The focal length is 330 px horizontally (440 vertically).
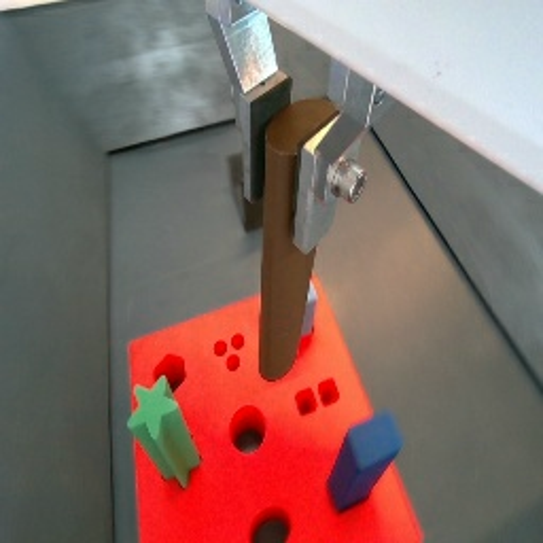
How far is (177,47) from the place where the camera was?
625 mm

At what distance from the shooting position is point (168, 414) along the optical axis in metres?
0.232

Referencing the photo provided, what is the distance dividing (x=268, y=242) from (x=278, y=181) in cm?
2.9

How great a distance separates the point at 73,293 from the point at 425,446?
44.1 centimetres

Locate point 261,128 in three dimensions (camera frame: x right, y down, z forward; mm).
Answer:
(-1, -42, 129)

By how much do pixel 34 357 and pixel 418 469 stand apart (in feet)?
1.364

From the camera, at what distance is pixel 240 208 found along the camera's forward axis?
53.9cm

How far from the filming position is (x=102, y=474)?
343 millimetres

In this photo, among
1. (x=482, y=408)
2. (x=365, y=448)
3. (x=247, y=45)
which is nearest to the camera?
(x=247, y=45)

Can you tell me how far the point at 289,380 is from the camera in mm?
348

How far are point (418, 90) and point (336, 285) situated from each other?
0.410 metres

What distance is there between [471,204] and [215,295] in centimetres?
38.8

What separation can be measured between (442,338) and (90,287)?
466 mm

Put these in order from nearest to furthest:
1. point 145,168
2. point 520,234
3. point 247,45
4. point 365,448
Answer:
point 247,45 < point 365,448 < point 520,234 < point 145,168

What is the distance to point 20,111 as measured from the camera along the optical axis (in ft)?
1.597

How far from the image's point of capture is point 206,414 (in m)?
0.333

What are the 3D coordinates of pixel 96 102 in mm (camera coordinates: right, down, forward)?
(-307, -234, 600)

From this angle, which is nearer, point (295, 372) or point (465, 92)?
point (465, 92)

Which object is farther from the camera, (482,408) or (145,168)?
(145,168)

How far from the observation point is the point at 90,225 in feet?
1.618

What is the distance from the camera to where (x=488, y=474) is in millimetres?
349

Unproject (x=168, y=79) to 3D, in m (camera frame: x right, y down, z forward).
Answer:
(-0.183, -0.276, 0.625)

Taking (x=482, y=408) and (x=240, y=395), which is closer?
(x=240, y=395)
